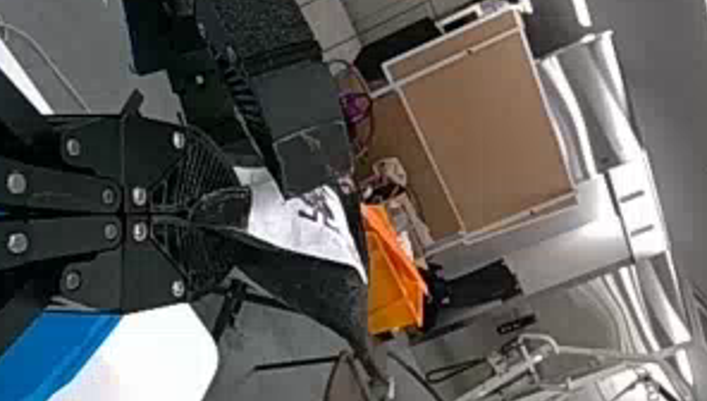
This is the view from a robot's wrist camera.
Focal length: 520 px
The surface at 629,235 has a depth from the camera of 423 centimeters.
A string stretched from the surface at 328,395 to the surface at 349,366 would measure 28 centimeters.
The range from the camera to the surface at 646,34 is 381 centimeters.
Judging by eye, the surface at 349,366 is 206 centimeters from the camera.
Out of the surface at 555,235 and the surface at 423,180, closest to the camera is the surface at 423,180.
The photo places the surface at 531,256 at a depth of 534 centimeters.
